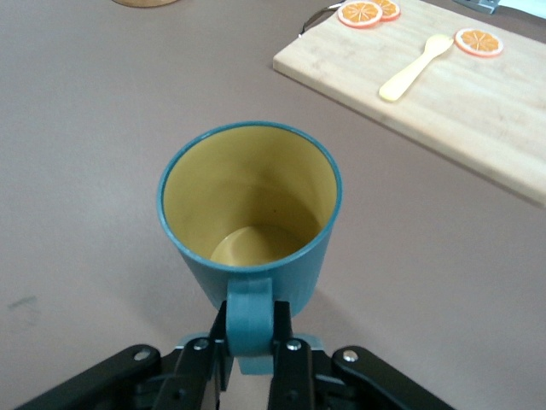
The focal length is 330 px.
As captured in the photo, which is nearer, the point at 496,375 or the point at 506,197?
the point at 496,375

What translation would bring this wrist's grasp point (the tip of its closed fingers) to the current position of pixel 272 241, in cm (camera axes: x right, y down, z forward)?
(0.8, -4.0, 5.8)

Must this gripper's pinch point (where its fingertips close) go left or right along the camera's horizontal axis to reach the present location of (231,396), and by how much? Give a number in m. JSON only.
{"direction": "left", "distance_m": 0.020}

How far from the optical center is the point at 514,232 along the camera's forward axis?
294 millimetres

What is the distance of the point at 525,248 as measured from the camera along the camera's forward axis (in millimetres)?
286

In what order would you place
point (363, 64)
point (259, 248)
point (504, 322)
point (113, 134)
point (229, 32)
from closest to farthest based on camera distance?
1. point (259, 248)
2. point (504, 322)
3. point (113, 134)
4. point (363, 64)
5. point (229, 32)

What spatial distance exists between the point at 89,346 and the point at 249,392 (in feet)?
0.404

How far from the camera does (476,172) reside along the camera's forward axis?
32.8 centimetres

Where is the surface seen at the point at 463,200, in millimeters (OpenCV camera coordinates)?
(178, -8, 311)

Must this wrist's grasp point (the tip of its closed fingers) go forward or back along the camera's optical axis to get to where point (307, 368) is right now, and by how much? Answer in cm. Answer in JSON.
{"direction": "back", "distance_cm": 6.2}

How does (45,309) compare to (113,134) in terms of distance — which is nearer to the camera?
(45,309)

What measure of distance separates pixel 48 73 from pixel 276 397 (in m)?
0.476

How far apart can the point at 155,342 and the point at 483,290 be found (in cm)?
26.0

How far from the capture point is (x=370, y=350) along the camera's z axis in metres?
0.242

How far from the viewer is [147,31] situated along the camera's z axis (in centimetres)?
45.3

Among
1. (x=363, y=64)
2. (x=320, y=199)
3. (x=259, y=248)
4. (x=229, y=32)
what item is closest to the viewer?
(x=320, y=199)

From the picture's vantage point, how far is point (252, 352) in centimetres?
12.7

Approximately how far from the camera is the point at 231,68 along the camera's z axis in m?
0.411

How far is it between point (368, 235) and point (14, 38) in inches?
20.47

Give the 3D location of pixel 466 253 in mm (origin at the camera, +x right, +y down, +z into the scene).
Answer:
(164, 38, 283)

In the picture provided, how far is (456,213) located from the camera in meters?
0.304

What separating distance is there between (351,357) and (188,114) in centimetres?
32.5

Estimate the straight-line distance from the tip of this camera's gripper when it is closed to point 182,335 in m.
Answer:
0.106

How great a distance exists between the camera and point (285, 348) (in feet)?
0.385

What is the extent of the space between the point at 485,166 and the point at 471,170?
13 millimetres

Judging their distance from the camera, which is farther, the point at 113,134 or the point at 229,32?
the point at 229,32

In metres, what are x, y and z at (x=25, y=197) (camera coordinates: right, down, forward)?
(-0.237, -0.010, 0.309)
